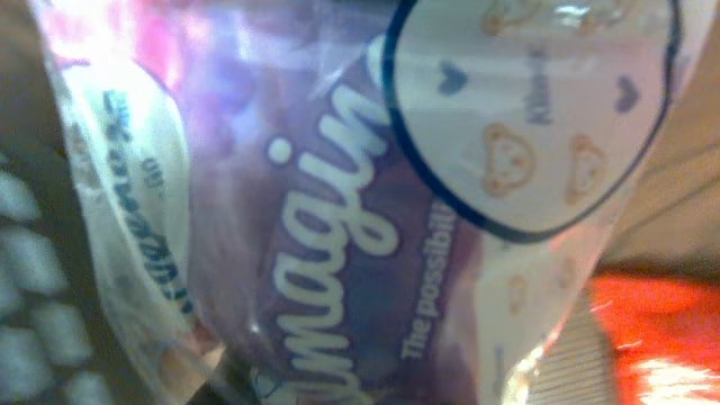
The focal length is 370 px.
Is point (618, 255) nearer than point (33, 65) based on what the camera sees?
Yes

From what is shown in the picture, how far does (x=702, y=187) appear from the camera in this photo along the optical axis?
6.85 inches

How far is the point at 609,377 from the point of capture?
0.195 m

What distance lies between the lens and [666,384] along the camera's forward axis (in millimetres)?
162

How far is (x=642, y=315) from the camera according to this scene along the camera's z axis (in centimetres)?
17.0

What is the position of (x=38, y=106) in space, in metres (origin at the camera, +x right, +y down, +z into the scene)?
(-0.190, -0.056, 0.216)

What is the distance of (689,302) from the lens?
16.9cm

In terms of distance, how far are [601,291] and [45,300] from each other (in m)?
0.261

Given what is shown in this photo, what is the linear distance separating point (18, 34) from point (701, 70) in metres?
0.359

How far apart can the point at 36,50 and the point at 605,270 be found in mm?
338

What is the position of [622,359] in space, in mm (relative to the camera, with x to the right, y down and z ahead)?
(127, 76, 173)

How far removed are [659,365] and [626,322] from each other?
20 mm

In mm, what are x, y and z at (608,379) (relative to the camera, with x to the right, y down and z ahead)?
(136, 96, 195)

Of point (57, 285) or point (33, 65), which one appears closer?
point (57, 285)

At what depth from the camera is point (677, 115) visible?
171 millimetres

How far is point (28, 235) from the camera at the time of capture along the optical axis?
0.164 meters

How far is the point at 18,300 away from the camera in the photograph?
0.499 ft

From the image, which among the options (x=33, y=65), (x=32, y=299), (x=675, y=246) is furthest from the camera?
(x=33, y=65)

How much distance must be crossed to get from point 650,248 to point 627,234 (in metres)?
0.013

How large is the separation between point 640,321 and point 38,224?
287 millimetres

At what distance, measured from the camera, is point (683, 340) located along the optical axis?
160 millimetres

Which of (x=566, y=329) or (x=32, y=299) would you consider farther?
(x=566, y=329)

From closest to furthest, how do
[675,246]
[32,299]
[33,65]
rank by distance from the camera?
[32,299]
[675,246]
[33,65]
